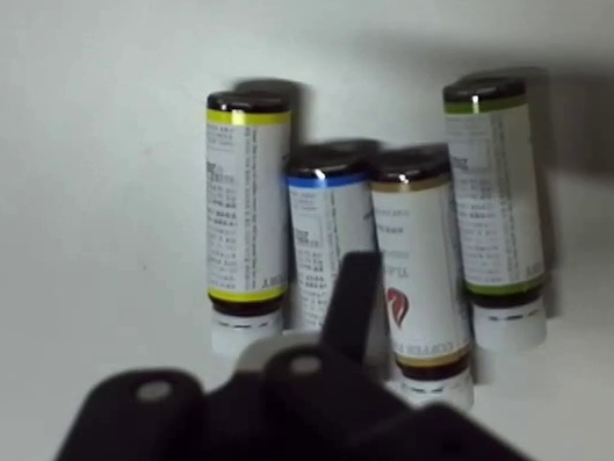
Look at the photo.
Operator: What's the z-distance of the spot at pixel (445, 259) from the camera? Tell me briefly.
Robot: Around 24.5 centimeters.
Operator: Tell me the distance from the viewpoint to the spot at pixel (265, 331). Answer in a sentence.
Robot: That's 26.3 centimeters.
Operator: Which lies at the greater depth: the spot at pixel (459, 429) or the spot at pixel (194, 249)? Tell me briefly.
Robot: The spot at pixel (194, 249), I'd say.
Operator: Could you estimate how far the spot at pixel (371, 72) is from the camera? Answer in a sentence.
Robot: It's 25.1 centimeters away.
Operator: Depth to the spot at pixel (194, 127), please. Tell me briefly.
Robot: Close to 26.9 centimeters.
